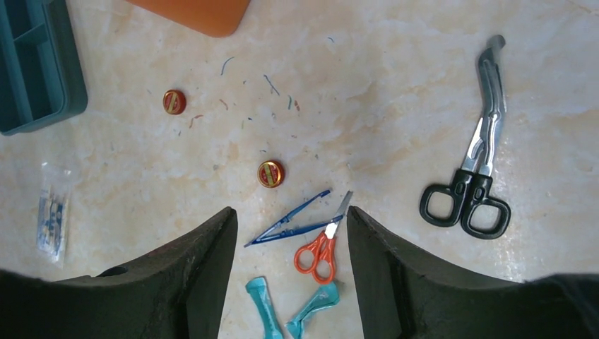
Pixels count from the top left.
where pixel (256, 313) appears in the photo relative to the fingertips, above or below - Below.
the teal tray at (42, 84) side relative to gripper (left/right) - Left.
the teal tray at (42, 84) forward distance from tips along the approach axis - 26 cm.
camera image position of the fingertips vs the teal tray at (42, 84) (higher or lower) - Lower.
